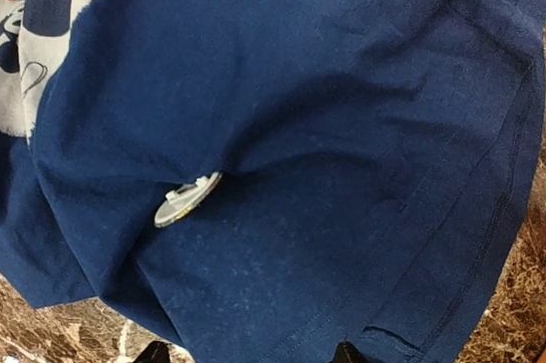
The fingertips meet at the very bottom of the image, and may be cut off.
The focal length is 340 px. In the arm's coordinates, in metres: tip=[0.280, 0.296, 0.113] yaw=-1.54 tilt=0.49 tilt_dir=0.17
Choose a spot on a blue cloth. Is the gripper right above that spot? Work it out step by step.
Blue cloth: pixel (357, 86)
Going straight down, the gripper lands at: (264, 292)
Gap right in the image ≈ 0.050 m
Gap up in the image ≈ 0.106 m
Image right, in the arm's axes = (cos(yaw), sin(yaw)) = (cos(-1.54), sin(-1.54)) = (0.031, -1.000)
Image up, in the arm's axes = (-sin(yaw), cos(yaw)) = (1.000, 0.031)
Move = gap right × image right + gap up × image up = 0.050 × (0.031, -1.000) + 0.106 × (1.000, 0.031) = (0.108, -0.047) m
Target = tip + move = (0.280, 0.296) + (0.108, -0.047) = (0.388, 0.249) m
Length of the move = √(0.108² + (-0.047)²) = 0.118 m
Lined up (within 0.02 m)? 0.118 ≥ 0.02, so no
